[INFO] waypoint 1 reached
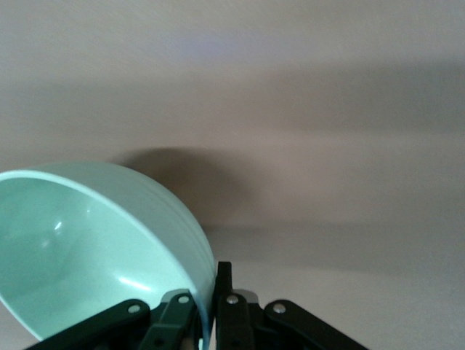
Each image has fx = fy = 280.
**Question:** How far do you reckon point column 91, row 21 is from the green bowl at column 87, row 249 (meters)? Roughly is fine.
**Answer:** In the real scene, point column 91, row 21 and the green bowl at column 87, row 249 are separated by 0.13 metres, point to point.

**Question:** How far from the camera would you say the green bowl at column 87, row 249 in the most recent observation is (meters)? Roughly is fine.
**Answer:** From the look of it, the green bowl at column 87, row 249 in the most recent observation is 0.18 metres from the camera.

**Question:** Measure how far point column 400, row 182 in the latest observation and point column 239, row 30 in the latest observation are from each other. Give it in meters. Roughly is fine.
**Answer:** A straight line from point column 400, row 182 in the latest observation to point column 239, row 30 in the latest observation would be 0.12 metres long.

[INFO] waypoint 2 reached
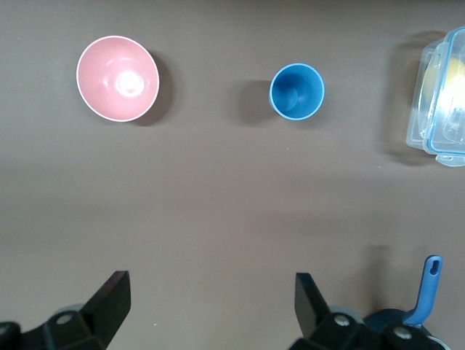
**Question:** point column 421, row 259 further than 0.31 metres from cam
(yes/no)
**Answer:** Yes

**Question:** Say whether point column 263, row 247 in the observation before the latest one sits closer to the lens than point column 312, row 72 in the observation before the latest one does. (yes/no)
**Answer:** No

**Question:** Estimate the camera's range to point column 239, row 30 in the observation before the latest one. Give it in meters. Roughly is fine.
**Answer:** Point column 239, row 30 in the observation before the latest one lies at roughly 0.14 metres from the camera.

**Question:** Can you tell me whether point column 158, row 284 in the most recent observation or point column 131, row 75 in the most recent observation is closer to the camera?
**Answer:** Looking at point column 158, row 284 in the most recent observation and point column 131, row 75 in the most recent observation, the camera sits closer to point column 131, row 75 in the most recent observation.

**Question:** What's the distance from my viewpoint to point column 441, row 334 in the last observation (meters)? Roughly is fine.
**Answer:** The estimated depth of point column 441, row 334 in the last observation from the camera is 0.64 metres.

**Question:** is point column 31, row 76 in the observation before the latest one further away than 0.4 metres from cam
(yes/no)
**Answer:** No

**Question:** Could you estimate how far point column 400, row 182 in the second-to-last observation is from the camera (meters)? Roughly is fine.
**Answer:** The depth of point column 400, row 182 in the second-to-last observation is 0.15 metres.

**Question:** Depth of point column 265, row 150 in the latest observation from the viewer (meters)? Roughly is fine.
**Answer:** Point column 265, row 150 in the latest observation lies at roughly 0.55 metres from the camera.

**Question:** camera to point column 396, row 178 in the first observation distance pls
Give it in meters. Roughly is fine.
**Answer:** The distance from the camera to point column 396, row 178 in the first observation is 0.15 metres.

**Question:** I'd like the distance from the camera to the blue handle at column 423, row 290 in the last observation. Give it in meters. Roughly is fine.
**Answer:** The scene depth at the blue handle at column 423, row 290 in the last observation is 0.51 metres.

